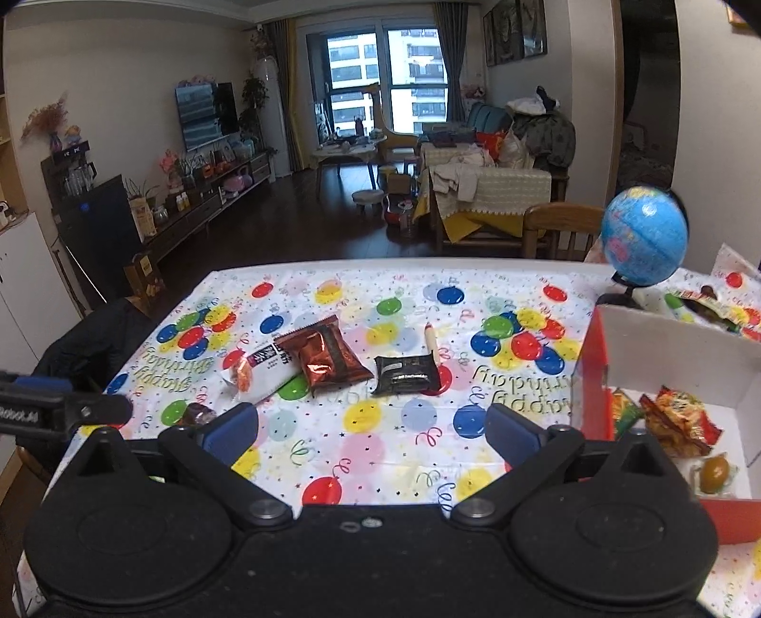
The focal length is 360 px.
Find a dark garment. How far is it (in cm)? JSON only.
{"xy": [86, 342], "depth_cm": 52.2}
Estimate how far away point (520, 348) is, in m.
0.437
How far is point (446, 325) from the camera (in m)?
0.489
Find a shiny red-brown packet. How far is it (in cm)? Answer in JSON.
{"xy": [324, 354], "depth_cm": 39.9}
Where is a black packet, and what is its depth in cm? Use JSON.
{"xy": [404, 376], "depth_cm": 38.9}
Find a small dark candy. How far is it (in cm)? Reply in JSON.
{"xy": [198, 414], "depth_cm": 36.0}
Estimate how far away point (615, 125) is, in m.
1.493
